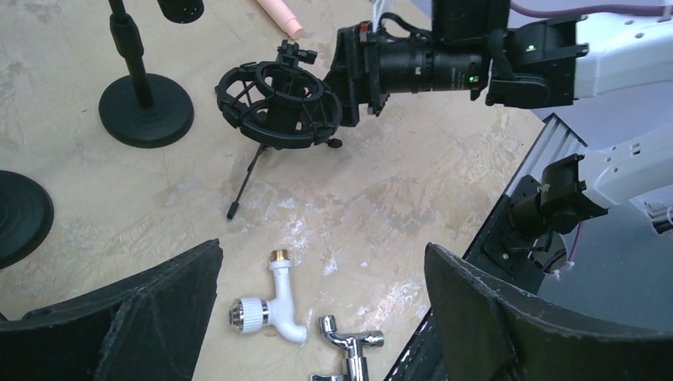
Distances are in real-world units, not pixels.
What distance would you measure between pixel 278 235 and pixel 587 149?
682 mm

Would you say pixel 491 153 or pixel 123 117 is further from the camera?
pixel 491 153

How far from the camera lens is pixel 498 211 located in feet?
1.87

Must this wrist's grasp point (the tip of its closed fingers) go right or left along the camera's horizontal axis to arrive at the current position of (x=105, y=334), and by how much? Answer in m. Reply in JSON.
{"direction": "left", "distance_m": 0.042}

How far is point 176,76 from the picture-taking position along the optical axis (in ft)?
1.59

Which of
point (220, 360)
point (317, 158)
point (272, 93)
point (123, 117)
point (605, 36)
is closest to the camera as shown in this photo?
point (272, 93)

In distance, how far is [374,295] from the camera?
45.3 cm

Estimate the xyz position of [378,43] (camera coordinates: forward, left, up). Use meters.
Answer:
(0.356, -0.039, 0.157)

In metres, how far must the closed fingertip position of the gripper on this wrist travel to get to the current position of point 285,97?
0.14

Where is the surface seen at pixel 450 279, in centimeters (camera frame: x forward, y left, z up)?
(11.3, -3.6, -2.9)

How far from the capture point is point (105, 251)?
374mm

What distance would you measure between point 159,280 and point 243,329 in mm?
294

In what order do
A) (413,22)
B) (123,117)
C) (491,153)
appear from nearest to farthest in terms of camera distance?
(123,117), (491,153), (413,22)

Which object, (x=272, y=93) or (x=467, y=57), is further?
(x=467, y=57)

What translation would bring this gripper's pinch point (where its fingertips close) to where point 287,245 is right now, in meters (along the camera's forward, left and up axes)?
(0.294, 0.062, -0.043)

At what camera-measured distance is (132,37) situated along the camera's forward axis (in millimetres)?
336

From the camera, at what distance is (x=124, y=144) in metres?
0.42

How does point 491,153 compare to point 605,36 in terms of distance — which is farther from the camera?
point 491,153

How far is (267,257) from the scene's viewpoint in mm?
429

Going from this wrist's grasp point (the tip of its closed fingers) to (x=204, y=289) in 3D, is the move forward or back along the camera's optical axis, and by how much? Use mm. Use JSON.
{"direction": "back", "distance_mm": 23}

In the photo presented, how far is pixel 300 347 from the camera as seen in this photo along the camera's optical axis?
40.0cm

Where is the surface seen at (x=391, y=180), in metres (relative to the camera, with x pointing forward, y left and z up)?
(0.534, -0.078, 0.020)

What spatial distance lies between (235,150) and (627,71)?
436 mm

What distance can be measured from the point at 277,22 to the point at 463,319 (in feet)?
1.95

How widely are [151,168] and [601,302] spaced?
2.370 ft

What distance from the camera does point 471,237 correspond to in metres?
0.54

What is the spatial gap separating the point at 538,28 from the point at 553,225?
0.940 feet
